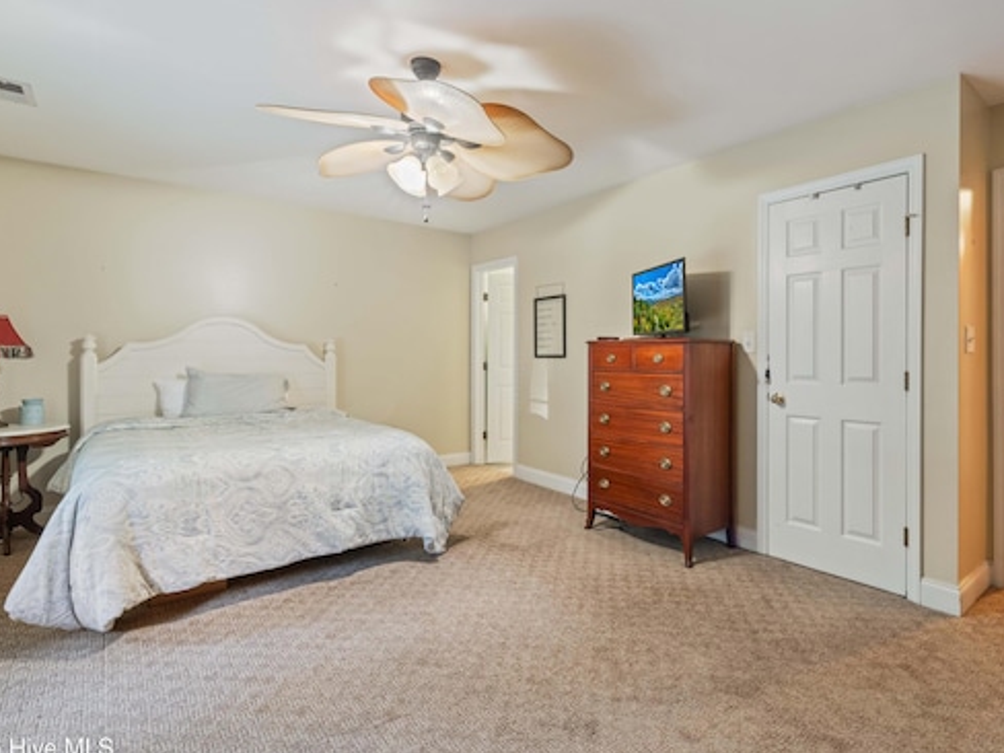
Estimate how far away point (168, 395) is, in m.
4.11
